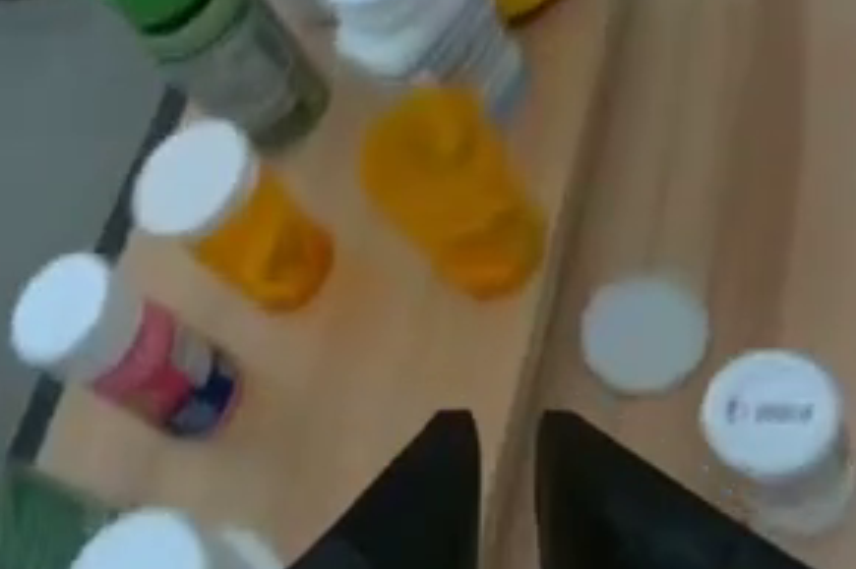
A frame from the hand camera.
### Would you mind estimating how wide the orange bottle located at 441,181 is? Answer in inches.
1.5 inches

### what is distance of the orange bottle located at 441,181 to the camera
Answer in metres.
0.284 metres

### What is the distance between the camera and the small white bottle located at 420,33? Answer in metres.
0.308 metres

